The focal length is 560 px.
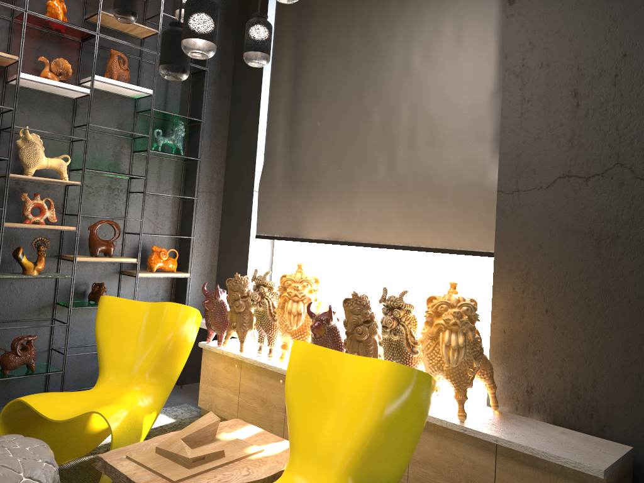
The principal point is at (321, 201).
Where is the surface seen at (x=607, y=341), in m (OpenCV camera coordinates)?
(1.32, 0.65, 2.57)

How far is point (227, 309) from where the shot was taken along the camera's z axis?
12.9ft

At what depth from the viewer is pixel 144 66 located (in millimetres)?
4711

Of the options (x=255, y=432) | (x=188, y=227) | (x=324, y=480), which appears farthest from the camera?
(x=188, y=227)

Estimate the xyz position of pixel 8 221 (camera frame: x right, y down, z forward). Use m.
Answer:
(-2.23, 0.15, 3.96)

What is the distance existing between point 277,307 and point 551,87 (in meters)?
1.99

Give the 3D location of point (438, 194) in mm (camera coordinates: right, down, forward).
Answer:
(735, -45, 3505)

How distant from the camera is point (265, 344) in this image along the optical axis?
13.4ft

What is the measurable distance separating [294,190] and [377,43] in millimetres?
1284

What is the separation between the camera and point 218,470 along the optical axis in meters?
2.42

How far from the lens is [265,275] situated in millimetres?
3598

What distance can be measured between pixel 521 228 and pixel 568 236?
0.24 metres

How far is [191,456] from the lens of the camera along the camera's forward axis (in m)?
2.40

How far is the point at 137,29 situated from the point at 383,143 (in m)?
2.24

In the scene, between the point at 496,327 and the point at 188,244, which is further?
the point at 188,244

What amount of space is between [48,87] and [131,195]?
3.48ft

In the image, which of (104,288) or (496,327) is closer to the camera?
(496,327)

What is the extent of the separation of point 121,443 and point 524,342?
2.07 meters

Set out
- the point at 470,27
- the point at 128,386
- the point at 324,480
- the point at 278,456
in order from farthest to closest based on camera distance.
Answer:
the point at 470,27, the point at 128,386, the point at 278,456, the point at 324,480

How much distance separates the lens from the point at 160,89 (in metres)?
4.81

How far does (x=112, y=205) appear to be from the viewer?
4.51 metres

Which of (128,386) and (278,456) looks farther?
(128,386)

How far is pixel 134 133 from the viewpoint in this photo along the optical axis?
4359 millimetres
